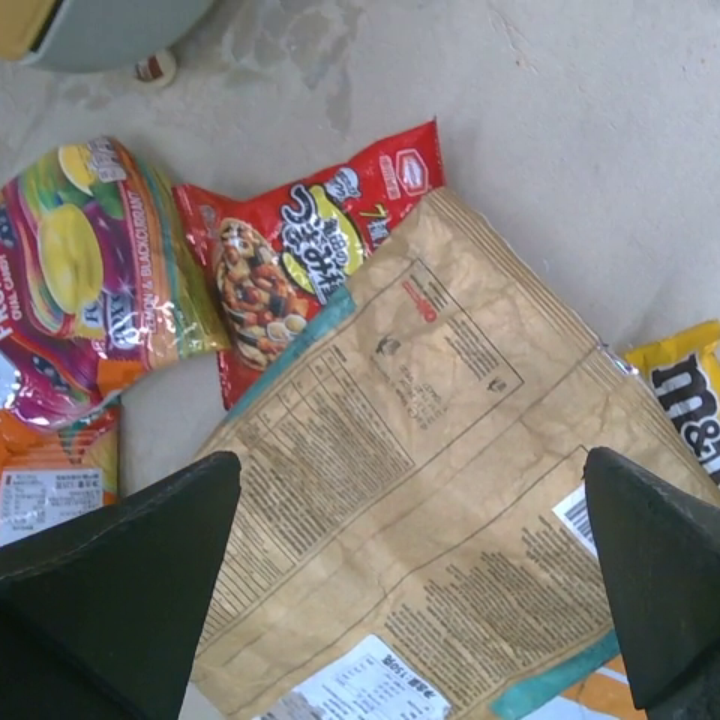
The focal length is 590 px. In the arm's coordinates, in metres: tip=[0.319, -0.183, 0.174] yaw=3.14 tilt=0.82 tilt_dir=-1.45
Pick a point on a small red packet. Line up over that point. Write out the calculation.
Small red packet: pixel (276, 251)
Spot straight below the gripper: (452, 417)
Offset right in the picture ≈ -0.082 m
Offset up in the picture ≈ 0.074 m
Picture right, in the arm's axes = (cos(yaw), sin(yaw)) = (cos(3.14), sin(3.14)) = (-1.000, 0.002)
Picture up, in the arm's axes = (-sin(yaw), cos(yaw)) = (-0.002, -1.000)
Move = offset right × picture right + offset up × picture up = -0.082 × (-1.000, 0.002) + 0.074 × (-0.002, -1.000) = (0.082, -0.074) m
Target = tip + move = (0.319, -0.183) + (0.082, -0.074) = (0.401, -0.257) m
Distance to move = √(0.082² + (-0.074)²) = 0.110 m
Already lined up (within 0.02 m)? 0.110 ≥ 0.02, so no
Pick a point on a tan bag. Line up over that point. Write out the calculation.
Tan bag: pixel (410, 570)
Spot straight below the gripper: (452, 417)
Offset right in the picture ≈ -0.021 m
Offset up in the picture ≈ -0.074 m
Picture right, in the arm's axes = (cos(yaw), sin(yaw)) = (cos(3.14), sin(3.14)) = (-1.000, 0.002)
Picture up, in the arm's axes = (-sin(yaw), cos(yaw)) = (-0.002, -1.000)
Move = offset right × picture right + offset up × picture up = -0.021 × (-1.000, 0.002) + (-0.074) × (-0.002, -1.000) = (0.021, 0.074) m
Target = tip + move = (0.319, -0.183) + (0.021, 0.074) = (0.340, -0.109) m
Distance to move = √(0.021² + 0.074²) = 0.077 m
Already lined up (within 0.02 m)? 0.077 ≥ 0.02, so no
